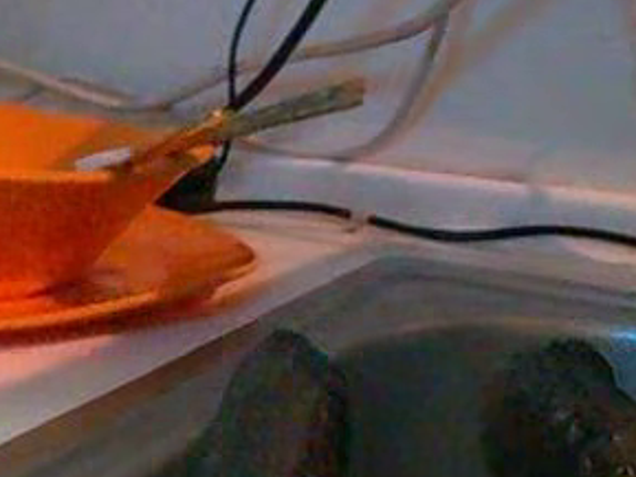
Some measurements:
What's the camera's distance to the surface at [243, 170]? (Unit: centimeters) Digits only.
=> 54.6
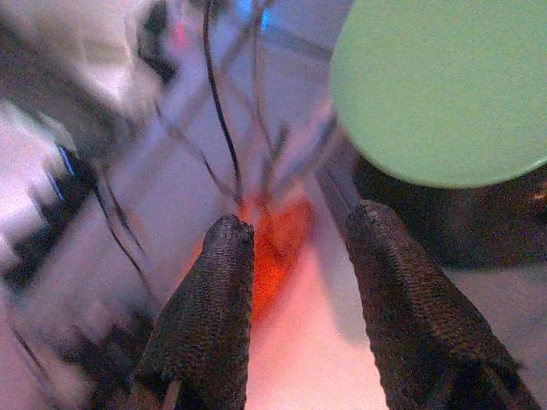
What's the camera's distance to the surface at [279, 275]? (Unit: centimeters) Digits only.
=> 38.5
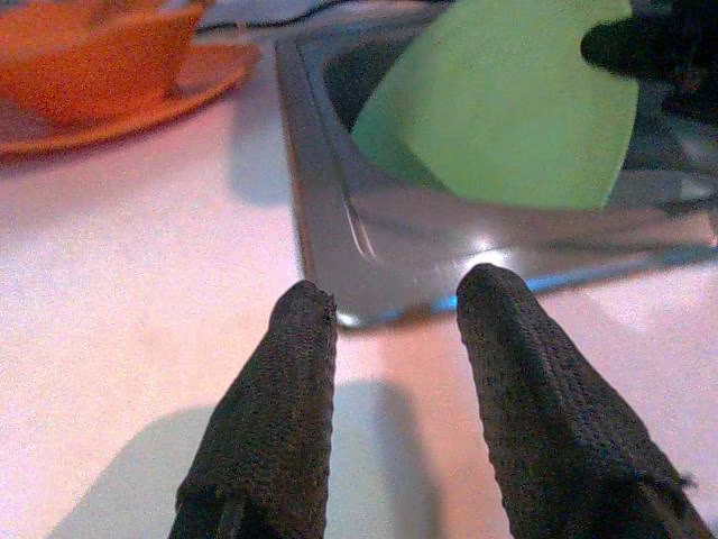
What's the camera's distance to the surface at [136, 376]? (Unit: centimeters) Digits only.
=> 13.8
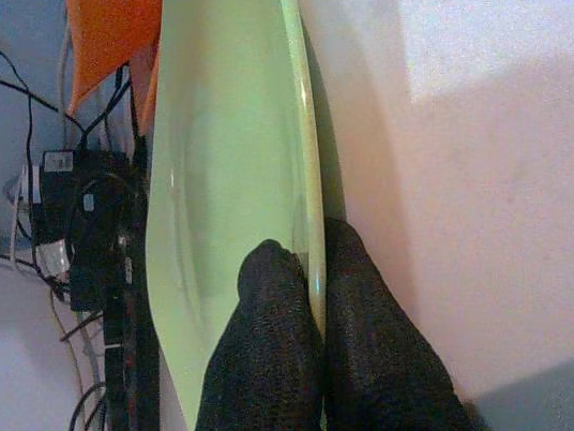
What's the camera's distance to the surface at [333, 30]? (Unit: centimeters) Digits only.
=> 9.9
